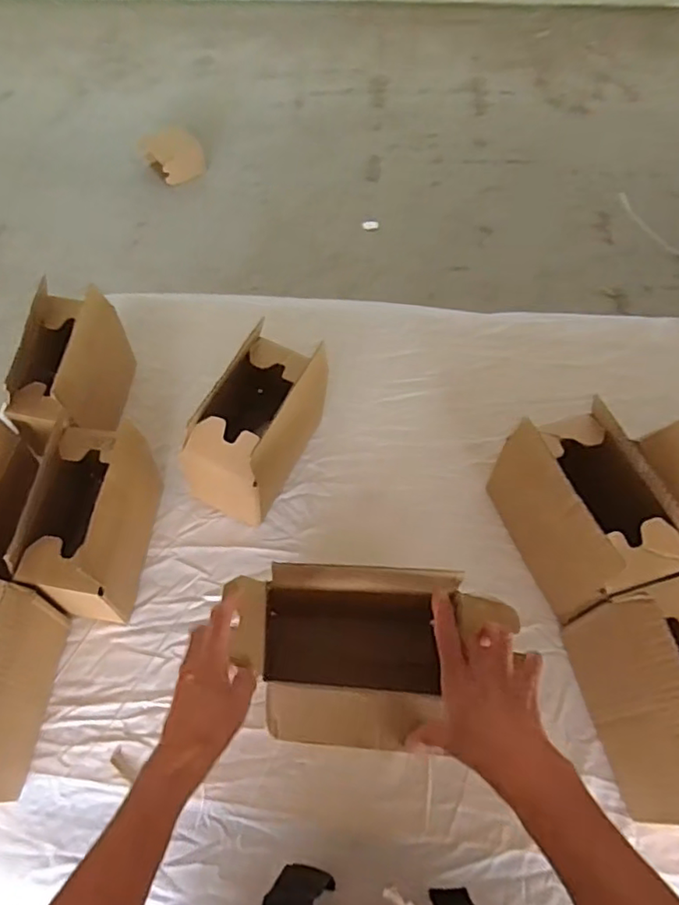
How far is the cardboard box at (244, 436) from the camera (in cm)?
69.2
